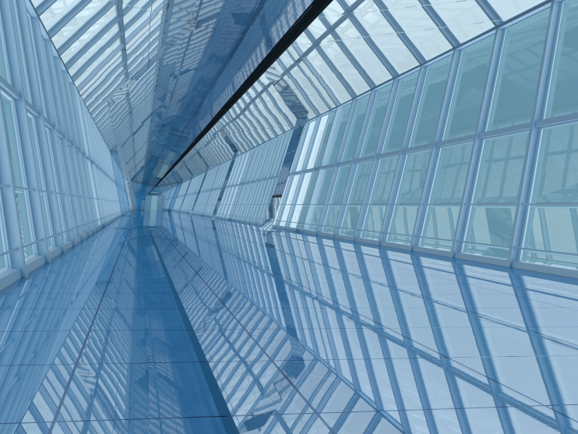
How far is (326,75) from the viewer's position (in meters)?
16.2

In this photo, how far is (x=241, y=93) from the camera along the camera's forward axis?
1778 centimetres

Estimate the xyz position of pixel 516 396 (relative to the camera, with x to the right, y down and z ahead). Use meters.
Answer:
(1.02, 0.75, 3.43)

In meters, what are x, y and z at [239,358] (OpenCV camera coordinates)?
(-0.27, 0.71, 4.04)

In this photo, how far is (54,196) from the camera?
37.9 feet

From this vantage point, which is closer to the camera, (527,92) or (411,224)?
(411,224)

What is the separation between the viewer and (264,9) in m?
9.73

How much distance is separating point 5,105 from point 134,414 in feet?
58.7

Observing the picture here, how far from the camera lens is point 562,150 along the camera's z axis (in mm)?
39546

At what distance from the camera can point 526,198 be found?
11.2m

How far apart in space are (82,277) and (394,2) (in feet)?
18.5

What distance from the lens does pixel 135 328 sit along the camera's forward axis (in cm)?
487

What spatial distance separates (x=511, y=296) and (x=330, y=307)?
219cm

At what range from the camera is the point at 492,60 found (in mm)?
13288

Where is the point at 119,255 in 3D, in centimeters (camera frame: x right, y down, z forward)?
(-273, 56, 1146)

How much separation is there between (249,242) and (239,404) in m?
13.4

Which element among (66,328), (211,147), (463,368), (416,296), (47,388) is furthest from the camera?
(211,147)

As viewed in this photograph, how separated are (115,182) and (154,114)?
2.71 meters

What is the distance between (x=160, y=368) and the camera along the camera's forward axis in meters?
3.77

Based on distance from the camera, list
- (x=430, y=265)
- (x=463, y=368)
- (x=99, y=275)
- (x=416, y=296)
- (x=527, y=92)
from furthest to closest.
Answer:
(x=527, y=92)
(x=430, y=265)
(x=99, y=275)
(x=416, y=296)
(x=463, y=368)

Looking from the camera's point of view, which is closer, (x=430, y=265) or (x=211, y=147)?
(x=430, y=265)

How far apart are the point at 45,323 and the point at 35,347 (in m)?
0.81

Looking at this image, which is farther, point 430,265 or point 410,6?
point 430,265
